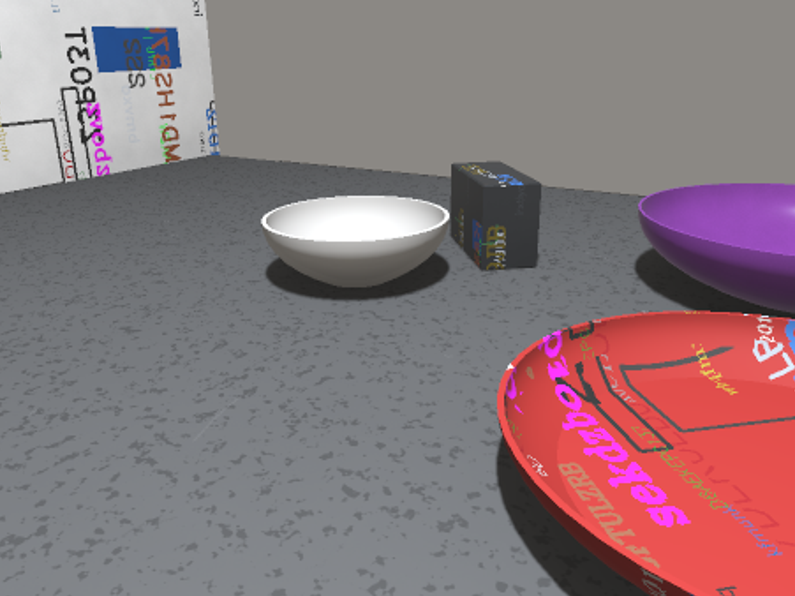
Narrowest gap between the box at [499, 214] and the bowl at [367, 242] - 16 mm
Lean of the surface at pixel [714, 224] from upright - 50°
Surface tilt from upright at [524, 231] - 0°
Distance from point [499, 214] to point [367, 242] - 80 mm
